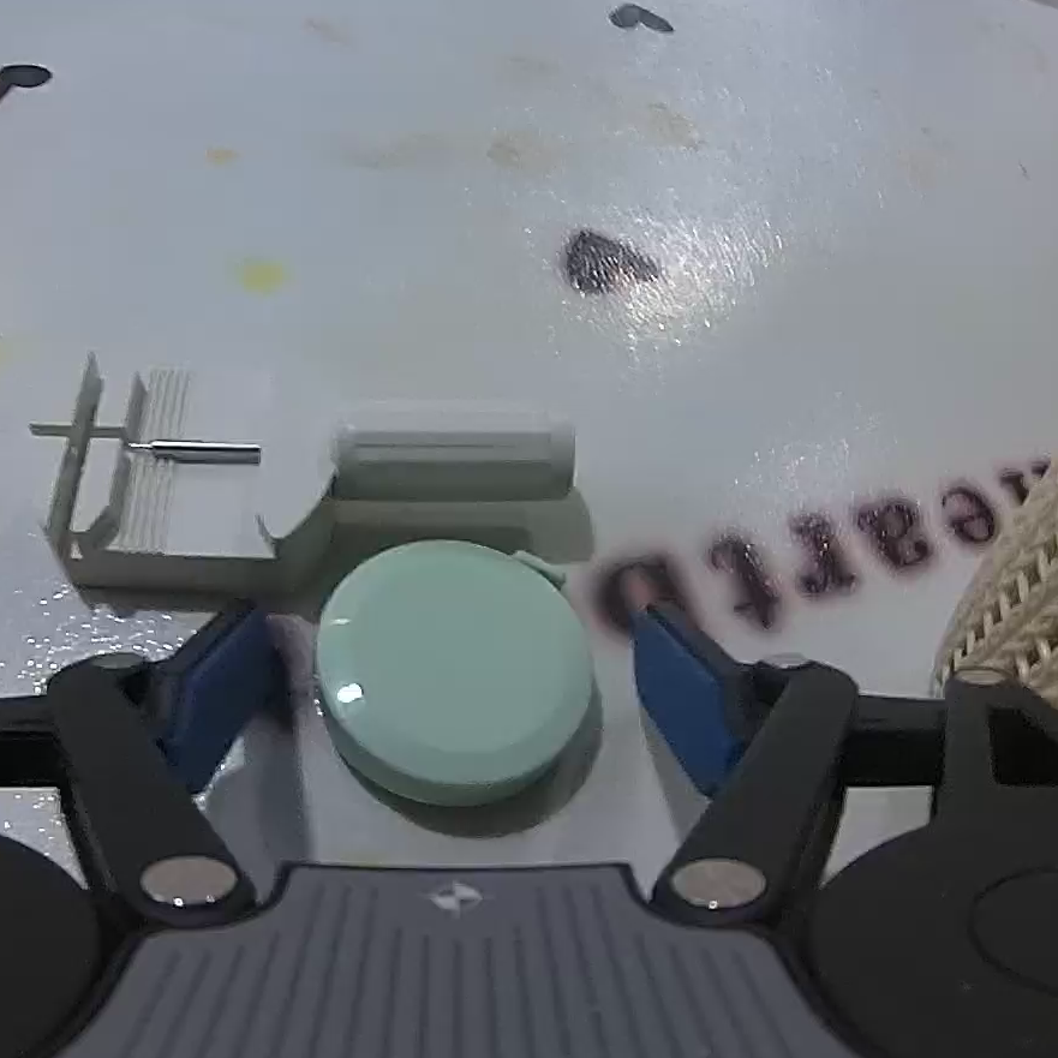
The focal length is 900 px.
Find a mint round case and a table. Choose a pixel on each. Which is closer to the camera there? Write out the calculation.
Mint round case: at (456, 671), depth ≈ 15.0 cm
Table: at (697, 161), depth ≈ 29.0 cm
Comparison: 15.0 < 29.0
Closer to the camera: mint round case
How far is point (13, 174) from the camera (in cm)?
25.6
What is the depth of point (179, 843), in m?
0.07
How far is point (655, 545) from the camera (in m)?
0.19
